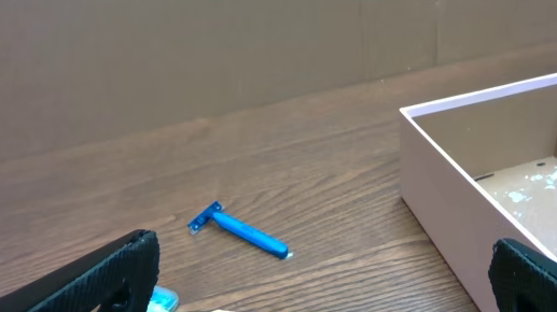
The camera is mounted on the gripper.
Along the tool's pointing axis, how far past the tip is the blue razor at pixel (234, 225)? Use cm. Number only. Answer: 19.1
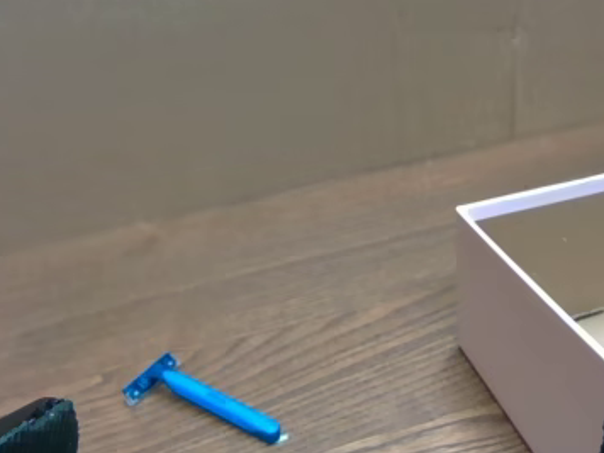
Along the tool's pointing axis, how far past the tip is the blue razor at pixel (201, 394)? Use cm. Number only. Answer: 18.9
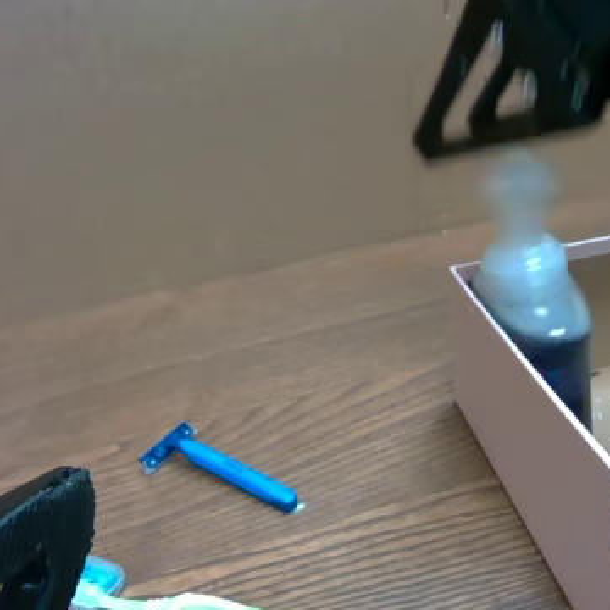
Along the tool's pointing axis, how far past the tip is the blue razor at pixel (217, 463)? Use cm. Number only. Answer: 18.9
